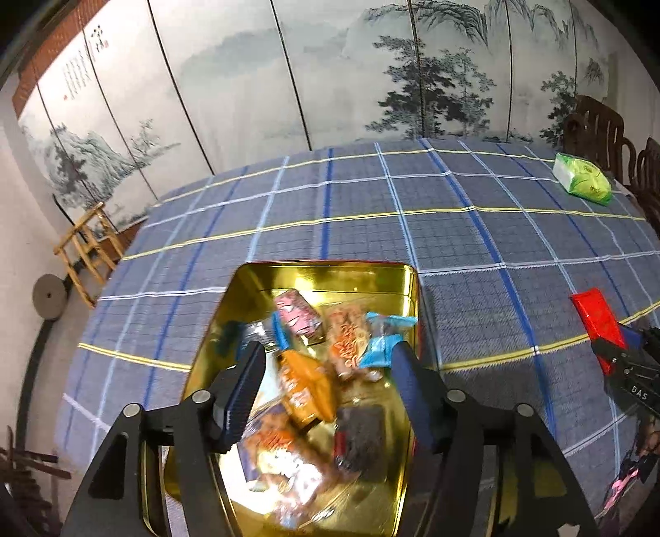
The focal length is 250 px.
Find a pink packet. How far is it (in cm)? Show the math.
Pixel: (297, 316)
Edges: (280, 294), (321, 341)
Size in pixels = sqrt((321 - 280)^2 + (341 - 294)^2) = 62 px
Actual size ≈ 5.7 cm
Depth = focal length * actual size / size in pixels = 250 * 5.7 / 62 = 23.0 cm
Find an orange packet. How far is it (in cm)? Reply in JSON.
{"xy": [307, 386], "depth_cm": 16.7}
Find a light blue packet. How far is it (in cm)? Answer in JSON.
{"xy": [381, 340], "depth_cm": 18.2}
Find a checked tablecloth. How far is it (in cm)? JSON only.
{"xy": [453, 231], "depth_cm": 29.5}
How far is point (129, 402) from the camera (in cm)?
21.6
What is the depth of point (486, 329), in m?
0.206
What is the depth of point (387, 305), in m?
0.242
